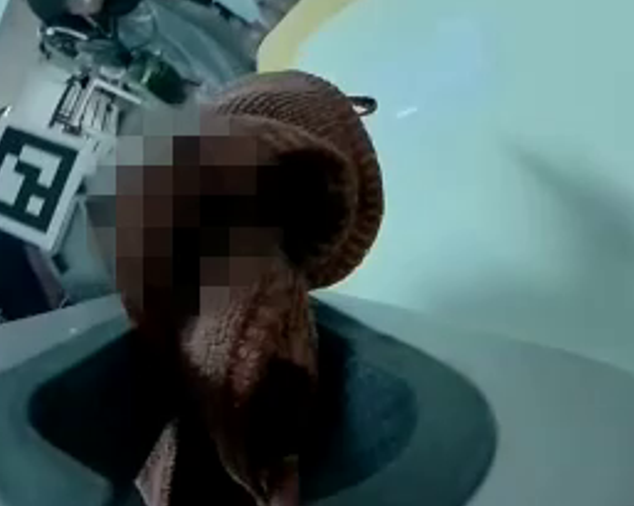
Has the spot at pixel (366, 201) got more than 40 mm of space between it and the camera? True or false?
true

Distance of the point near (536, 95) from the lens?
146 mm

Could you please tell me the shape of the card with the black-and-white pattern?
Roughly square

Camera-to-spot at pixel (33, 191) range?
172 mm

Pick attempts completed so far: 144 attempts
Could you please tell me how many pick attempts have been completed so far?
So far, 144 pick attempts have been completed.

How far away from the viewer does the spot at pixel (191, 314) sit?
76 mm

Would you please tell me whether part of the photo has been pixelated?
Yes, it has.

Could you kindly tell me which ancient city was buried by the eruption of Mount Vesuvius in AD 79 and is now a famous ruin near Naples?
Pompeii

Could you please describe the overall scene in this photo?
A brown, knitted-looking item fills the middle of the view, with part of it blurred by large pixel blocks. A pale surface with a yellowish edge takes up the right side, and a black-and-white patterned marker and some clutter are on the left. Part of what looks like the gripper is visible along the bottom.

